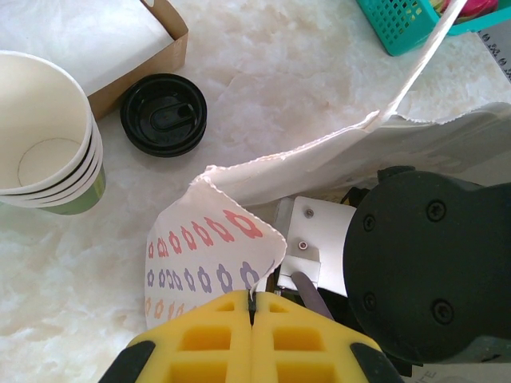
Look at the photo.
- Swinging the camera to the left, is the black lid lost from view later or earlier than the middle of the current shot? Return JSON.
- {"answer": "later"}
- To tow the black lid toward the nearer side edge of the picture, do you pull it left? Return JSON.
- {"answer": "yes"}
